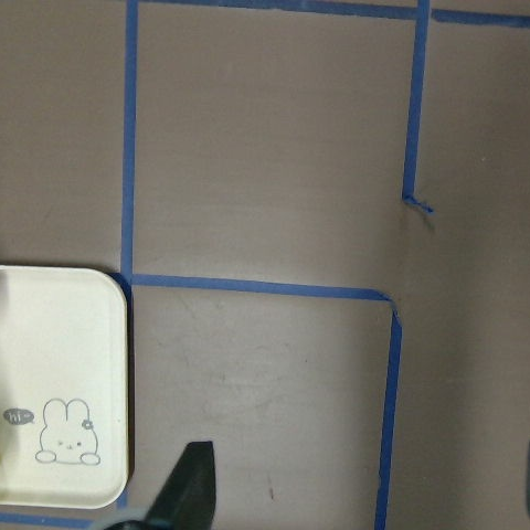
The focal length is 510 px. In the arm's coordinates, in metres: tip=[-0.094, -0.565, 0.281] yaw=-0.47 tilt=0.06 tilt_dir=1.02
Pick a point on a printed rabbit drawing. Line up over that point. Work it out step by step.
Printed rabbit drawing: at (66, 438)
Spot straight below the gripper: (351, 314)
Offset right in the picture: about -0.263 m
Offset up in the picture: about -0.111 m
Picture right, in the arm's axes = (cos(yaw), sin(yaw)) = (cos(-0.47), sin(-0.47)) = (0.892, -0.453)
Picture up, in the arm's axes = (-sin(yaw), cos(yaw)) = (0.453, 0.892)
Move = offset right * picture right + offset up * picture up = -0.263 * (0.892, -0.453) + (-0.111) * (0.453, 0.892) = (-0.285, 0.020) m
Target = tip + move = (-0.094, -0.565) + (-0.285, 0.020) = (-0.379, -0.545) m
Length of the move = sqrt((-0.285)^2 + 0.020^2) = 0.286 m
Already lined up (within 0.02 m)? 0.286 >= 0.02, so no
